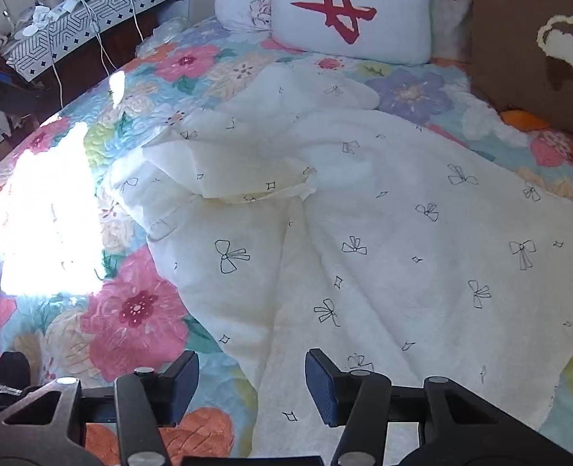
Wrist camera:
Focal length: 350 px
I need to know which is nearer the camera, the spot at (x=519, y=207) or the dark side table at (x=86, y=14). the spot at (x=519, y=207)
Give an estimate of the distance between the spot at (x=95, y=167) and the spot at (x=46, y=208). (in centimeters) about 10.9 cm
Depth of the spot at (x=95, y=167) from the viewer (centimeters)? about 53.4 cm
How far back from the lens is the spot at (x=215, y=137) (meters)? about 0.512 m
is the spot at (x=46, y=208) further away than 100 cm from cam no
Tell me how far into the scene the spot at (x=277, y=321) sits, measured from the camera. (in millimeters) about 310 mm
